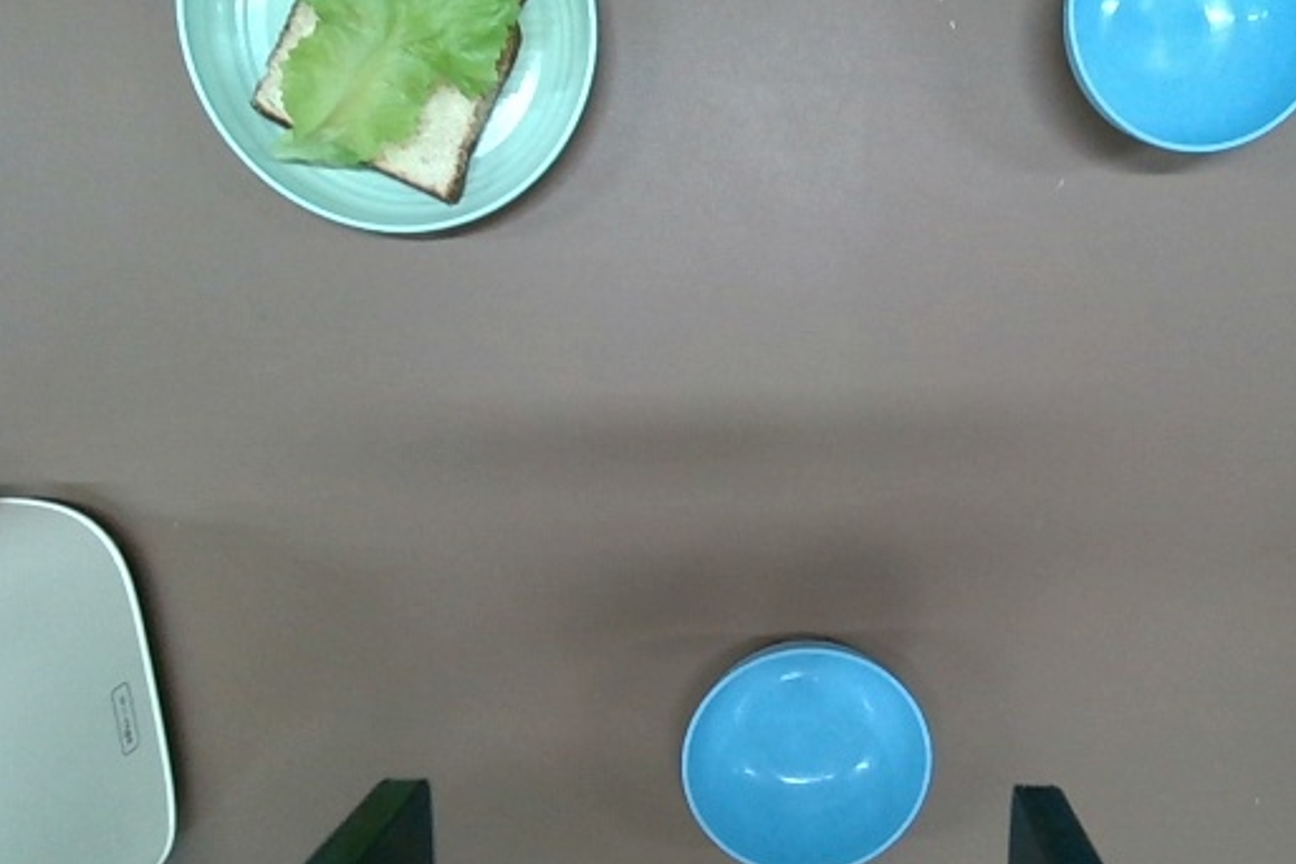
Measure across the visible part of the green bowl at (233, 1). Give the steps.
Real span ≈ 20.2 cm
Edge pixels: (178, 26), (597, 26)
Span in pixels = 597 - 178 = 419 px
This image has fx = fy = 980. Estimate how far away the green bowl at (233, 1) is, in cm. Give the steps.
Depth = focal length × real span / span in pixels = 980 × 20.2 / 419 = 47.2 cm
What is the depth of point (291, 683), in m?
0.560
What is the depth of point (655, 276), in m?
0.527
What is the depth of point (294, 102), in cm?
46.3
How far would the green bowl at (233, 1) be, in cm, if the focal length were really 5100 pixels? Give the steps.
Depth = focal length × real span / span in pixels = 5100 × 20.2 / 419 = 245.9 cm
